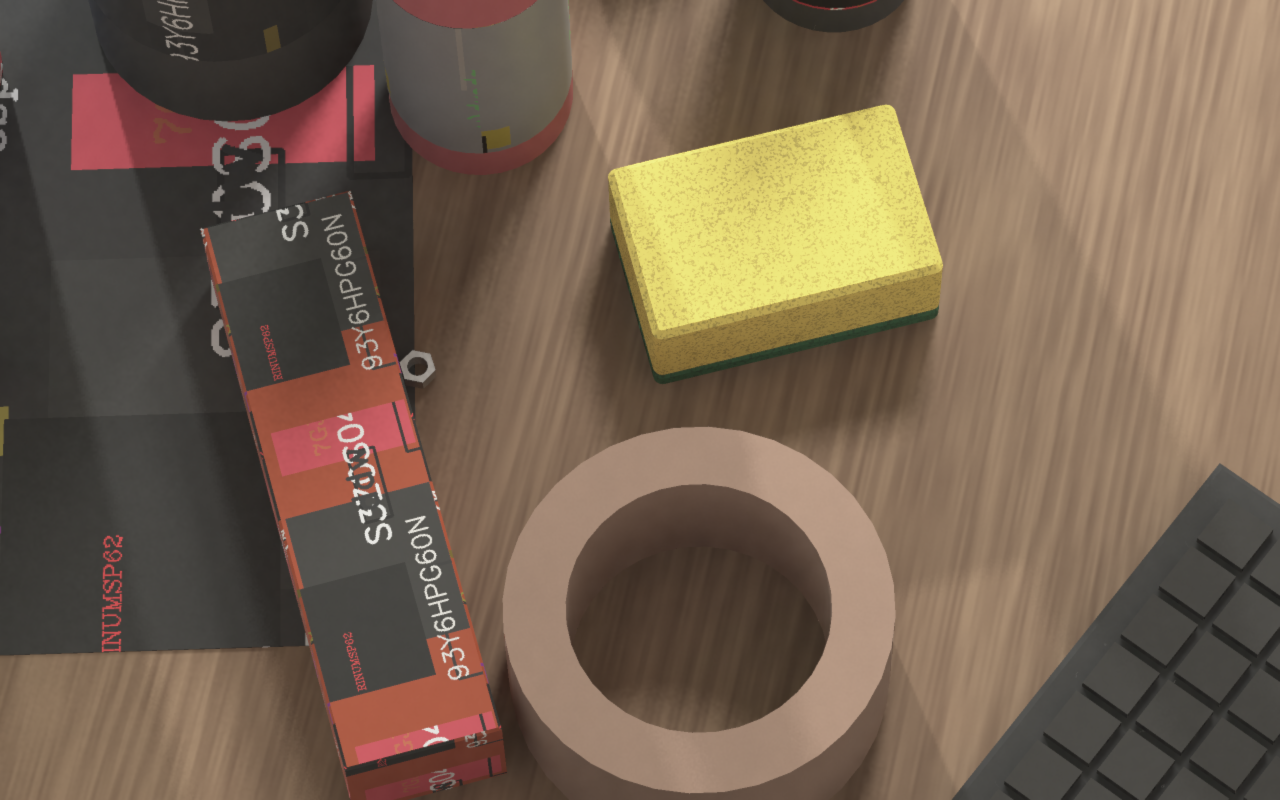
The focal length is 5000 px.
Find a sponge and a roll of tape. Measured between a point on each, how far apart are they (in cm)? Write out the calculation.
Sponge: at (775, 244), depth ≈ 148.4 cm
Roll of tape: at (699, 509), depth ≈ 145.7 cm
Gap across the image ≈ 8.1 cm
Depth gap = 148.4 - 145.7 = 2.7 cm
Distance = √(gap across the image² + depth gap²) = √(8.1² + 2.7²) = 8.5 cm
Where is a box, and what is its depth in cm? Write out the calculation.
Location: (354, 502)
Edge pixels: (276, 521), (431, 480)
Span in the image = √((431 - 276)² + (521 - 480)²) = 160 px
True span ≈ 4.7 cm
Depth = focal length × true span / span in the image = 5000 × 4.7 / 160 = 146.9 cm
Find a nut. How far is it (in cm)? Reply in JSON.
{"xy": [414, 360], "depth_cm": 150.6}
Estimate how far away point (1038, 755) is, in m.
1.44
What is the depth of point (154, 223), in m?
1.53
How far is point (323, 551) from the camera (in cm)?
144.3
